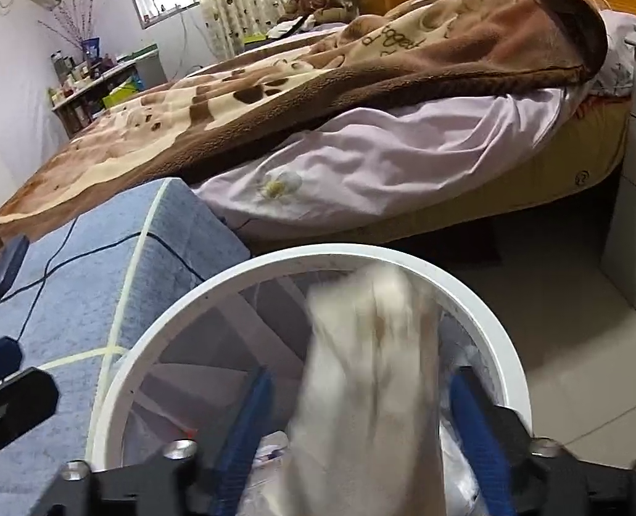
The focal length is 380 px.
Find the crumpled beige paper bag and give the pixel.

[372, 420]

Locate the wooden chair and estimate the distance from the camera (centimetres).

I can't see the wooden chair here.

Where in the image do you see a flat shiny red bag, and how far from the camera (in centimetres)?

This image doesn't seem to have a flat shiny red bag in it.

